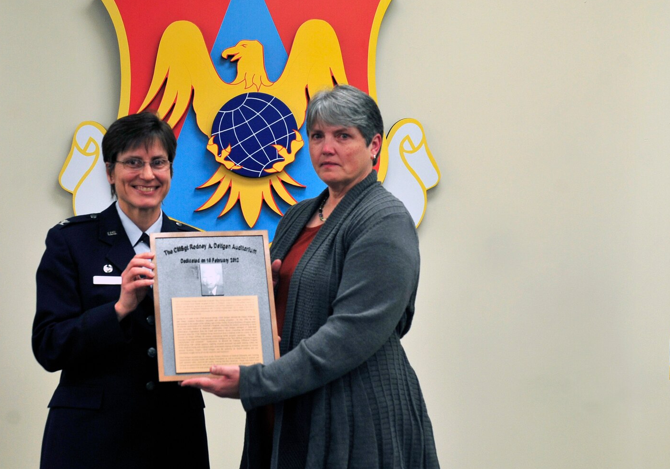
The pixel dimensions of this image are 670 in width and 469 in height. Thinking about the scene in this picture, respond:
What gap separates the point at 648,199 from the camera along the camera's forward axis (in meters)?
2.94

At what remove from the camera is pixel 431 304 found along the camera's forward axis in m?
2.83

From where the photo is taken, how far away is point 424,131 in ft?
9.27

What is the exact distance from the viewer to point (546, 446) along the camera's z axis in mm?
2857

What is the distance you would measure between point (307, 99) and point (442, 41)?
0.52 m

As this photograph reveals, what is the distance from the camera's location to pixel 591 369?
2.89 metres

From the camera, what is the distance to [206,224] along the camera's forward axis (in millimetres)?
2703

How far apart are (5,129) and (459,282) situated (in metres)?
1.64

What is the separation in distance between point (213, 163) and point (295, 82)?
396 millimetres

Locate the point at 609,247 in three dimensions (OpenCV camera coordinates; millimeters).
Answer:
(966, 46, 2913)

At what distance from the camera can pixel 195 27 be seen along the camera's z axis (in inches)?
106

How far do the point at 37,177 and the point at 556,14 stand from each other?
1.90 m

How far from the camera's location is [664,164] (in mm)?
2952

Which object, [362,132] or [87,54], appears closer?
[362,132]

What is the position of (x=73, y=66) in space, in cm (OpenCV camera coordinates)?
(-89, -57, 269)

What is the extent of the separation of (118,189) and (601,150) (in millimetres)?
1795

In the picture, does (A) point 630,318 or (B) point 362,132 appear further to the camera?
(A) point 630,318

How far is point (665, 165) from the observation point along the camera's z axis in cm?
295

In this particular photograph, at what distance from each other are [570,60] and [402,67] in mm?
602

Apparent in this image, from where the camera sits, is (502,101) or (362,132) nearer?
(362,132)

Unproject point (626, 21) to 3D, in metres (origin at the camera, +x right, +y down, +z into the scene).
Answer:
(1.03, -0.76, 2.95)
